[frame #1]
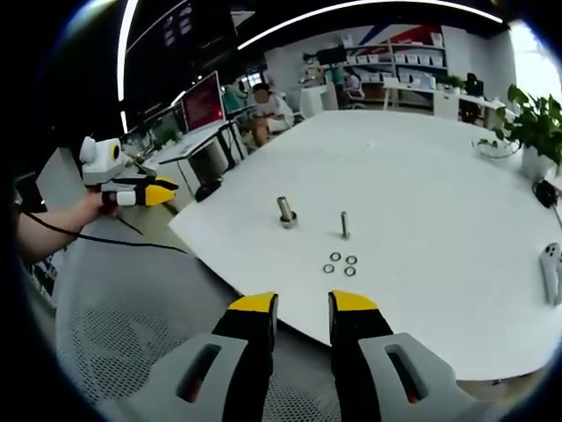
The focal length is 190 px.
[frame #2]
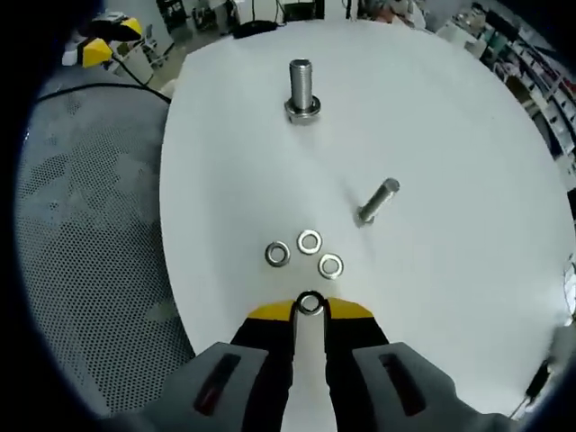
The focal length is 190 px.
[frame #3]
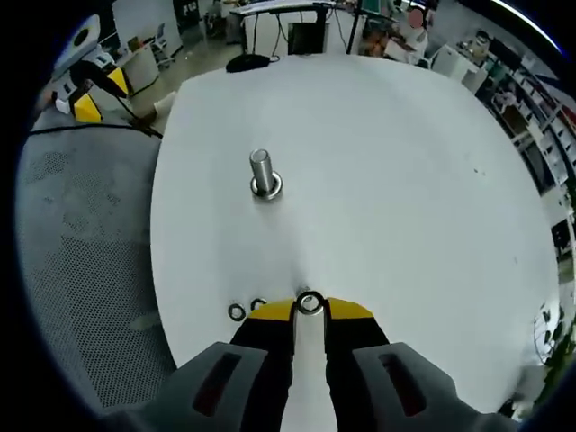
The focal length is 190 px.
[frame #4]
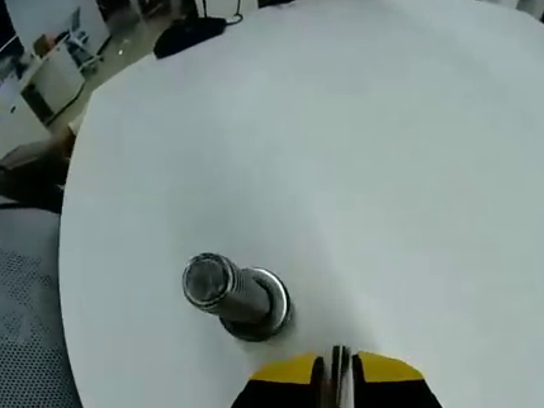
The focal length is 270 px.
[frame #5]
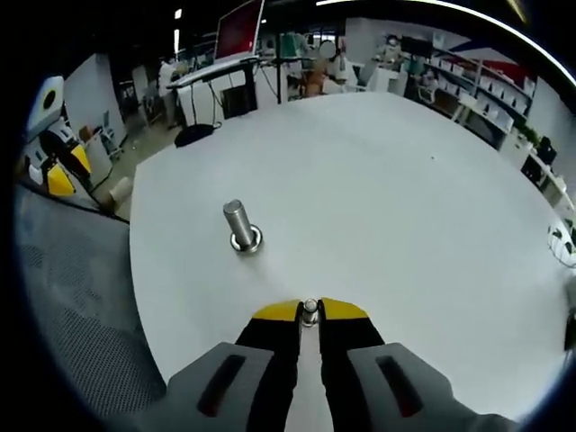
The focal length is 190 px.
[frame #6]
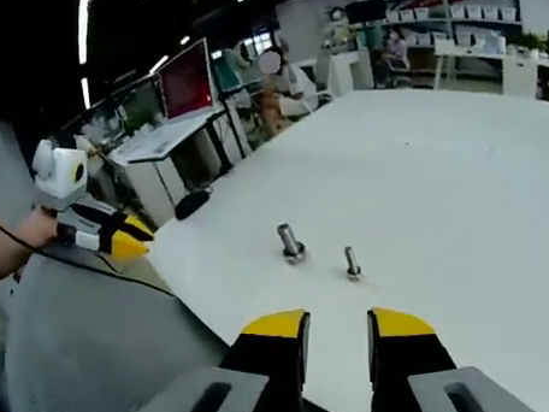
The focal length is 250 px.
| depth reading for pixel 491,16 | 88.5 inches |
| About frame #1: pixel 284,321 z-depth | 9.5 inches |
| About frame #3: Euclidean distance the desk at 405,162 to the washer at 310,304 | 9.9 inches |
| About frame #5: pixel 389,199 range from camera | 10.3 inches |
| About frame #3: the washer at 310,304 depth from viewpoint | 4.9 inches |
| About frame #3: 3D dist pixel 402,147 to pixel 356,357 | 12.2 inches |
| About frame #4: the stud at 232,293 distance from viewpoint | 3.1 inches |
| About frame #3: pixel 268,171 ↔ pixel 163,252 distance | 6.6 inches |
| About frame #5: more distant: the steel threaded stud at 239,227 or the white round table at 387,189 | The white round table |
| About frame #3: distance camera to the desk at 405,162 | 10.2 inches |
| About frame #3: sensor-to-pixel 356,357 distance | 2.0 inches |
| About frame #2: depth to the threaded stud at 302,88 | 5.6 inches |
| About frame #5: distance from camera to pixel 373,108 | 22.0 inches |
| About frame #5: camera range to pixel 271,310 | 3.5 inches |
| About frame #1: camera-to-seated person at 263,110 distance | 90.8 inches |
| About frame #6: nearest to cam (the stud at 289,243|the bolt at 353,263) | The bolt |
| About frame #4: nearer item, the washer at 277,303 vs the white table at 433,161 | The washer |
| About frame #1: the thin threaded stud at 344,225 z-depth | 12.2 inches |
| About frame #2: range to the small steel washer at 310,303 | 5.1 inches |
